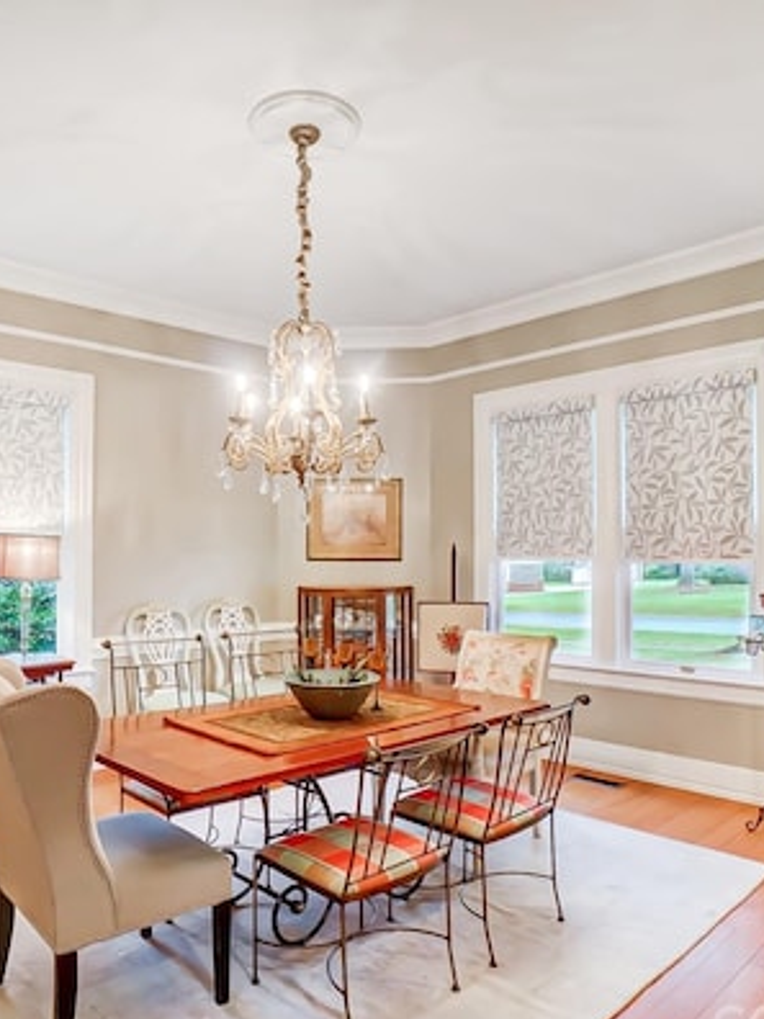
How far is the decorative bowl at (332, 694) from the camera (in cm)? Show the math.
Endpoints: (287, 687), (379, 681)
True size ≈ 34.7 cm
Size in pixels = √((379 - 287)² + (687 - 681)²) = 92 px
Focal length ≈ 760 px
Distance from the camera = focal length × true size / size in pixels = 760 × 34.7 / 92 = 286.7 cm
